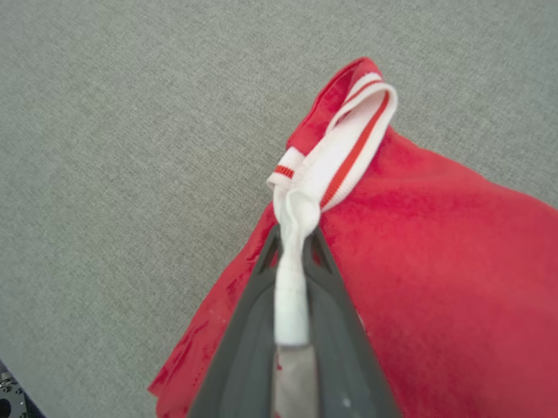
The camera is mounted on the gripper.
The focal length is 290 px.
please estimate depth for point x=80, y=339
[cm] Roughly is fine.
15 cm.
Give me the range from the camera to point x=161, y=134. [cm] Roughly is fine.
17 cm.
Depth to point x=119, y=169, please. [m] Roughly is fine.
0.17 m.
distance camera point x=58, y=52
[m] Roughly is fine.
0.19 m.
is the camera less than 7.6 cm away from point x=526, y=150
Nope.
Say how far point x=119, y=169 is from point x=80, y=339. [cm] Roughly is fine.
10 cm.
